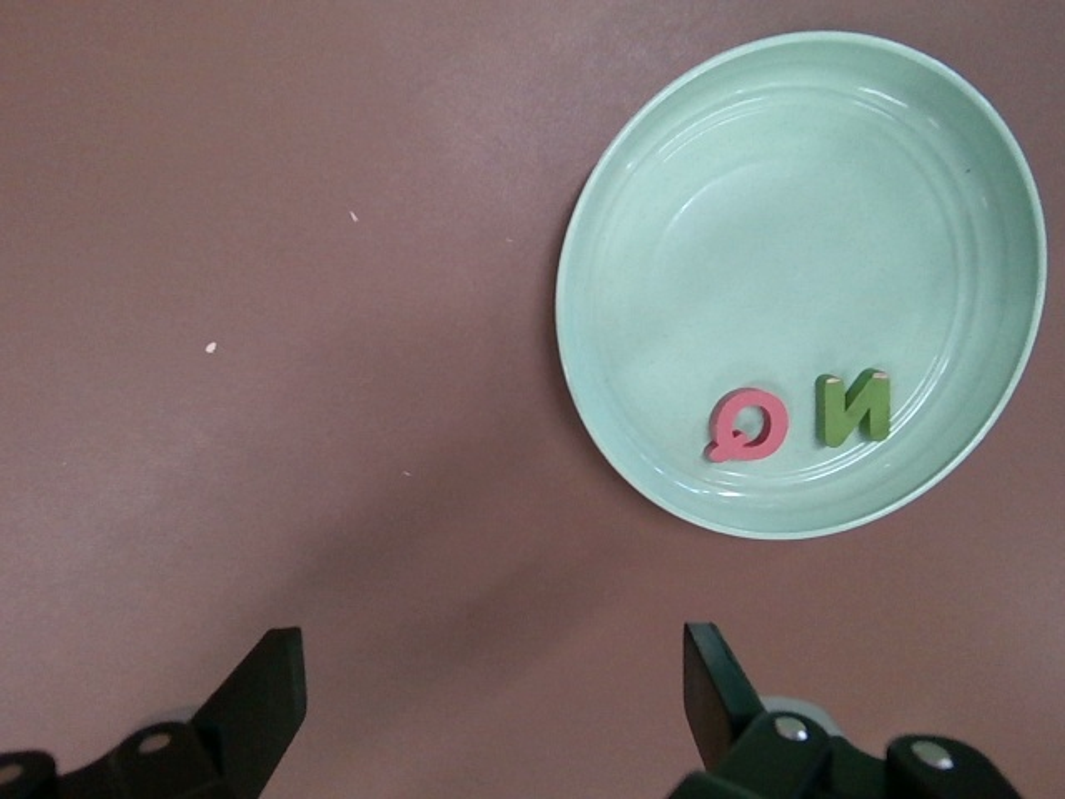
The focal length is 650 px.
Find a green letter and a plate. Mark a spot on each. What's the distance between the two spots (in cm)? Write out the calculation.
Green letter: at (862, 403), depth ≈ 27.9 cm
Plate: at (819, 208), depth ≈ 26.7 cm
Offset in the image plane ≈ 8.5 cm
Depth offset = 27.9 - 26.7 = 1.2 cm
Straight-line distance = √(offset in the image plane² + depth offset²) = √(8.5² + 1.2²) = 8.6 cm
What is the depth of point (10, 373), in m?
0.265
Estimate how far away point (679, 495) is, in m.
0.272
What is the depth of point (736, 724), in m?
0.112
